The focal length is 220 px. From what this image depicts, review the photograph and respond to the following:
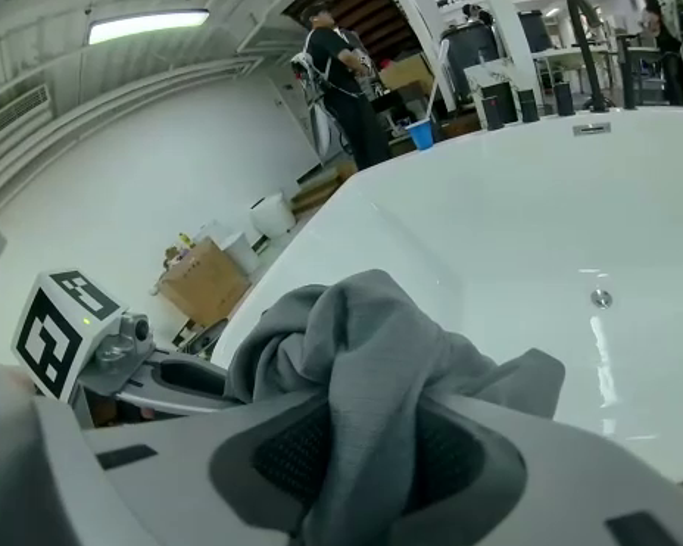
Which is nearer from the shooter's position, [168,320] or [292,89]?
[168,320]

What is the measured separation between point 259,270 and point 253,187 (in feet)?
4.845

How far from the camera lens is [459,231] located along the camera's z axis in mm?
613

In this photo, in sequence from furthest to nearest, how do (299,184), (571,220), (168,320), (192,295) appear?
(299,184) → (168,320) → (192,295) → (571,220)

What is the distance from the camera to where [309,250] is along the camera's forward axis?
20.81 inches

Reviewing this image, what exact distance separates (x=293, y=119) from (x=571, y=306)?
15.695 ft

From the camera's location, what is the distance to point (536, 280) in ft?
1.786

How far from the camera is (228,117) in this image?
2.818 metres

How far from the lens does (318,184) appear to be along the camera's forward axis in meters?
3.291

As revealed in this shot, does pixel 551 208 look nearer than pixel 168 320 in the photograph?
Yes

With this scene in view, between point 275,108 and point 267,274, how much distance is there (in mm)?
4359

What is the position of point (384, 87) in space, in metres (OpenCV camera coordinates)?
(0.430, -2.126, 2.083)

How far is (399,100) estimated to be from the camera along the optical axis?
184.2cm

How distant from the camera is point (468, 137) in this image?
0.488 metres

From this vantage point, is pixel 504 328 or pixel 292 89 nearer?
pixel 504 328

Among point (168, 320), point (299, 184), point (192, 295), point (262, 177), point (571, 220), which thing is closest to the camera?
point (571, 220)

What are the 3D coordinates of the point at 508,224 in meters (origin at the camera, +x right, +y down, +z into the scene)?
(0.475, -0.145, 0.524)

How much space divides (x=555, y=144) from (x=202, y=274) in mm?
2329

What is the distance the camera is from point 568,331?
40.7 centimetres

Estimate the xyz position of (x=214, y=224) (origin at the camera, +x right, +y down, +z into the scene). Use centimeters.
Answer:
(-153.0, -57.8, 251.0)

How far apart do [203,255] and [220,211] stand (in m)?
1.119

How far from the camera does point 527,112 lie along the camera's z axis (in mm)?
365

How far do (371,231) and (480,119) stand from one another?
6.552 ft
